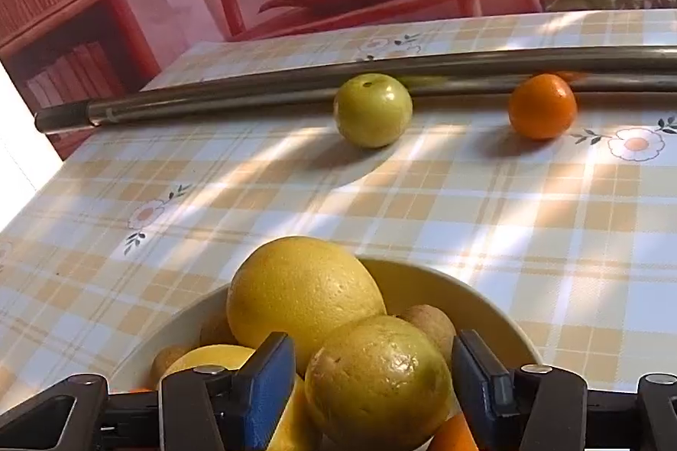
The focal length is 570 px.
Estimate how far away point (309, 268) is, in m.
0.208
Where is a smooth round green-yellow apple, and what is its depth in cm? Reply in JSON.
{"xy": [370, 104], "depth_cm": 32.9}
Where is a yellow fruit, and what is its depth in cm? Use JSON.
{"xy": [303, 287], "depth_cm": 20.4}
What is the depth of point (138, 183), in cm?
42.2
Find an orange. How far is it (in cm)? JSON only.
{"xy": [541, 104], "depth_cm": 29.0}
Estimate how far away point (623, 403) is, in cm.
8.8
